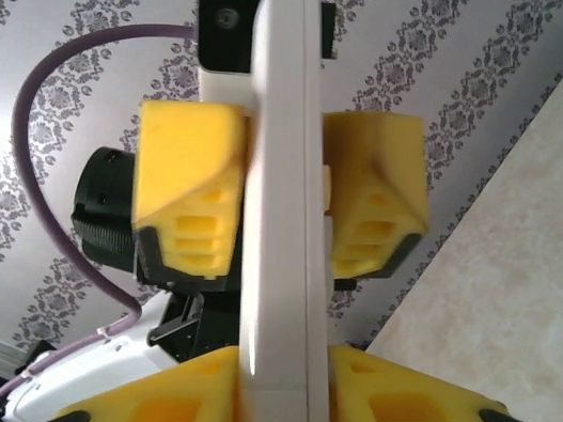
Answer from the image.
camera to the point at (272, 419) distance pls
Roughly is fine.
The camera is separated from the point at (272, 419) by 7cm.
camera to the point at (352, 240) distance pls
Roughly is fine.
The camera is separated from the point at (352, 240) by 12cm.
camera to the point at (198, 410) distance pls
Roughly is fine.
The camera is separated from the point at (198, 410) by 7cm.
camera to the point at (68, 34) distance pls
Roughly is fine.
The camera is separated from the point at (68, 34) by 58cm.
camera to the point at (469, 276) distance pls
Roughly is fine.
The camera is separated from the point at (469, 276) by 58cm.
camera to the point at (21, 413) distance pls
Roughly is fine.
The camera is separated from the point at (21, 413) by 34cm.
